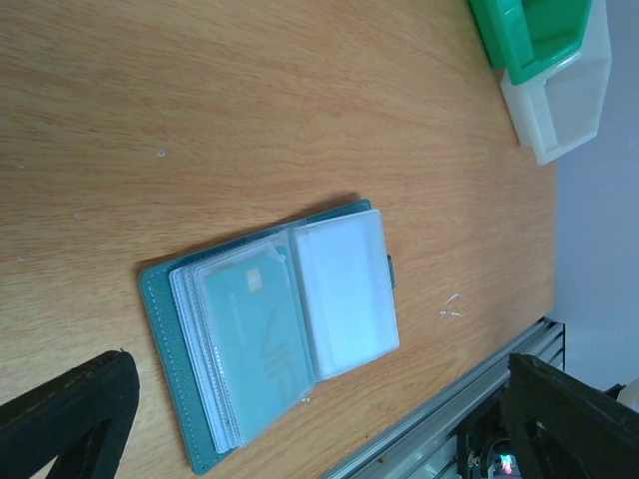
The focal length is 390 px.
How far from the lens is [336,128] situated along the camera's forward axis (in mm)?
254

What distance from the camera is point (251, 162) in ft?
0.682

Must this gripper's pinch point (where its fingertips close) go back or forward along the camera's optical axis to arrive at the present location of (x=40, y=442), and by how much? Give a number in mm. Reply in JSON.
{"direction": "back", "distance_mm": 32}

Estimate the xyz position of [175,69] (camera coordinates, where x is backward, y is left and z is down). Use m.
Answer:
(-0.177, 0.064, -0.076)

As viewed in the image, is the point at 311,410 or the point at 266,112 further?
the point at 311,410

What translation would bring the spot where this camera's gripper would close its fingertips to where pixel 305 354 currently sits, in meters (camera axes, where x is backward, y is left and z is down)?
(-0.130, 0.007, 0.034)

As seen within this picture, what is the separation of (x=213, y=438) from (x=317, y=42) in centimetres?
22.8

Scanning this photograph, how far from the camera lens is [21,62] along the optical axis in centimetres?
13.7

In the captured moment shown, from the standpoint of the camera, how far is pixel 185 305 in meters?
0.174

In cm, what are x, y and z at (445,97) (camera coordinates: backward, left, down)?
(-35.5, -11.8, -12.7)

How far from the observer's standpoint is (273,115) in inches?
8.55

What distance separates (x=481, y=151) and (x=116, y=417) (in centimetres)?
41.6

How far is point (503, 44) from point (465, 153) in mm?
111

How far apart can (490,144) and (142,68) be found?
37.8cm

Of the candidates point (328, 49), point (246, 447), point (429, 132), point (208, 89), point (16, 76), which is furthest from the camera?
point (429, 132)

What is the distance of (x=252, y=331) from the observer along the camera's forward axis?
7.64 inches

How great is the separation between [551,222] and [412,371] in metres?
0.429

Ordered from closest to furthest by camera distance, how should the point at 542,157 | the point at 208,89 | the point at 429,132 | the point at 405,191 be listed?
the point at 208,89
the point at 405,191
the point at 429,132
the point at 542,157

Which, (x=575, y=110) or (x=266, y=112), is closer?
(x=266, y=112)

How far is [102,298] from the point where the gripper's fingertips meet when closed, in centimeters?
10.9

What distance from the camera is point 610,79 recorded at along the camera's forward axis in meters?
0.593

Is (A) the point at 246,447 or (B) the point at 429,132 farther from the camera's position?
(B) the point at 429,132

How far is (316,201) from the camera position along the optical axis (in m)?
0.243

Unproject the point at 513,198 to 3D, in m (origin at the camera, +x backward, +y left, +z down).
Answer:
(-0.488, -0.248, -0.048)

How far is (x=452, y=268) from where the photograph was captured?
37.7 cm

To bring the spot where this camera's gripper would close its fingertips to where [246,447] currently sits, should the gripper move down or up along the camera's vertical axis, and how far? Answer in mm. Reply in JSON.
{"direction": "down", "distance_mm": 82}

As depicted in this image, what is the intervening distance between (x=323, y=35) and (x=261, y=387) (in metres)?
0.210
